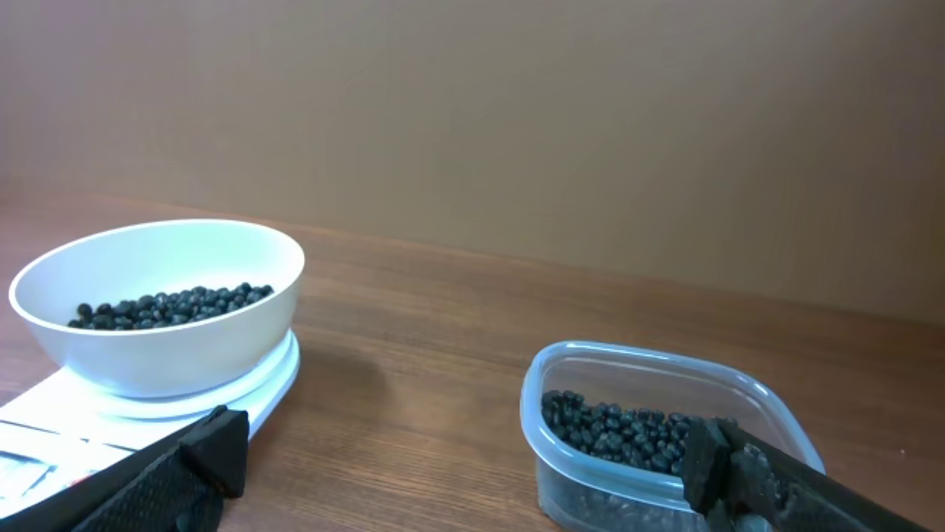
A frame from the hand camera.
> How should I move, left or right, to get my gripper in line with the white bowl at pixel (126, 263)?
Left
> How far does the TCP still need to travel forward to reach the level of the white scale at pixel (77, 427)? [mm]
Roughly 148mm
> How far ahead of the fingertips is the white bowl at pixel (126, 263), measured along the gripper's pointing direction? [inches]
Roughly 10.1in
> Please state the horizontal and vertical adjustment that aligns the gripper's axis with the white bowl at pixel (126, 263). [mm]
Left: 262mm, down: 78mm
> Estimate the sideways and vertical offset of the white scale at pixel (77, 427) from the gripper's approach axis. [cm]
Left: 23.9cm, down: 13.9cm
